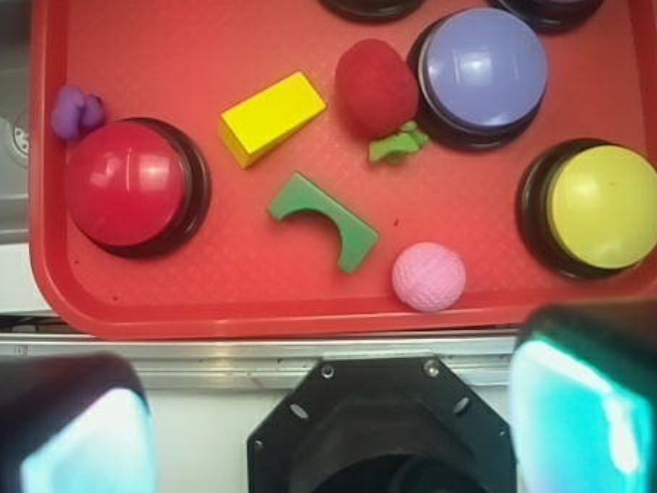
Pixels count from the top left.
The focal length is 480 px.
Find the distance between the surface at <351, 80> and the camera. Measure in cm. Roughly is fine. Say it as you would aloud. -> Twenty-seven centimetres
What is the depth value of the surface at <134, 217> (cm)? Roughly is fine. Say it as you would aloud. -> Twenty-seven centimetres
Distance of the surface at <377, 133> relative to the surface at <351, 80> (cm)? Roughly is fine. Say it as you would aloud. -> Three centimetres
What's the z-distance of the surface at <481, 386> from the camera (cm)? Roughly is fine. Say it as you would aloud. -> Thirty centimetres
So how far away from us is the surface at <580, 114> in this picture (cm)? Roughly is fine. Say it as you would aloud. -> Thirty centimetres
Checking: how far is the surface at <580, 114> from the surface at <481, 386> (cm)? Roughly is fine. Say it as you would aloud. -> Nineteen centimetres
